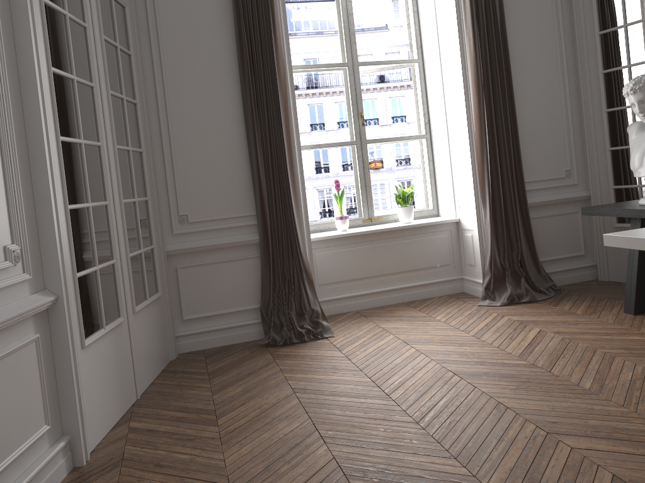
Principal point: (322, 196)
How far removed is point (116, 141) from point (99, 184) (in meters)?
0.37

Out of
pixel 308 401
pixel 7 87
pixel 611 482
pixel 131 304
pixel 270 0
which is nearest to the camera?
pixel 611 482

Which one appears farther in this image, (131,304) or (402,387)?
(131,304)

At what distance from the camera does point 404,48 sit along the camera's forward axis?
27.0ft

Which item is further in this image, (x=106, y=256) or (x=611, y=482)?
(x=106, y=256)

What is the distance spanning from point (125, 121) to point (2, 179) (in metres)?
1.39

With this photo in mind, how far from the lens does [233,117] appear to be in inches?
168

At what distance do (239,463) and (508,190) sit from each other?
127 inches

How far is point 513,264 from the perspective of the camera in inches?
186

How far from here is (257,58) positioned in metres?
4.26

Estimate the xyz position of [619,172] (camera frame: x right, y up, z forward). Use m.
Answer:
(2.55, 0.20, 4.77)

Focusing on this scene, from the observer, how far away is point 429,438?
243cm

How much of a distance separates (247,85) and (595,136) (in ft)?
10.1

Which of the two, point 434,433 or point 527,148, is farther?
point 527,148

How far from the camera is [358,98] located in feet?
17.1

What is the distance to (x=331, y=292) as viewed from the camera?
4.83 metres

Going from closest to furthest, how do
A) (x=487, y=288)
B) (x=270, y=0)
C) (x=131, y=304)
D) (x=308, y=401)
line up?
(x=308, y=401)
(x=131, y=304)
(x=270, y=0)
(x=487, y=288)

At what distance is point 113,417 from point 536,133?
4017 millimetres

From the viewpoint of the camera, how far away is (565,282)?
16.4 feet

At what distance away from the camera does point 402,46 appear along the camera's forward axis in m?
8.23

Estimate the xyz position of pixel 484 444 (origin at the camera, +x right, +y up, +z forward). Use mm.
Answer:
(676, -1037, 2319)

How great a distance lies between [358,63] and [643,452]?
3.91 meters

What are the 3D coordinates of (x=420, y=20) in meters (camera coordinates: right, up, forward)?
(0.95, 1.70, 5.37)
